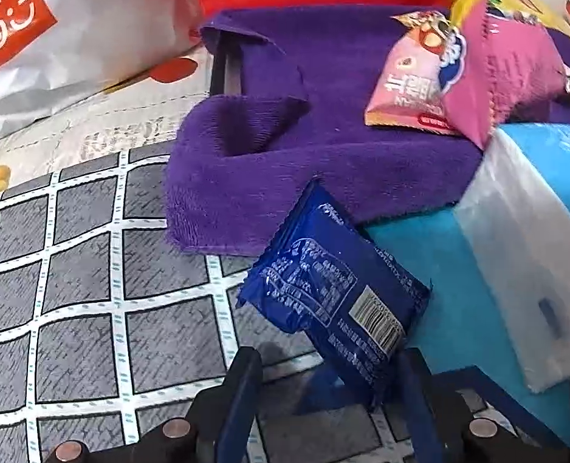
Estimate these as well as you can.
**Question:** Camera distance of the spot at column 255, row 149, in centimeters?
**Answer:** 17.9 centimeters

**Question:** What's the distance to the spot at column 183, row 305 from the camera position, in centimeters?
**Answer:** 13.8 centimeters

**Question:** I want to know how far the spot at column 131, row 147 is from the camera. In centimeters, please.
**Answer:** 20.9 centimeters

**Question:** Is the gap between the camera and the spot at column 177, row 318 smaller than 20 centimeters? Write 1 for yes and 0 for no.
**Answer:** 1

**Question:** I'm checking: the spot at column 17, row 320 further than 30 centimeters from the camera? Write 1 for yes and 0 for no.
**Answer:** 0

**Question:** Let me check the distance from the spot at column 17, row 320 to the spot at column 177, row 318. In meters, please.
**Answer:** 0.083 meters

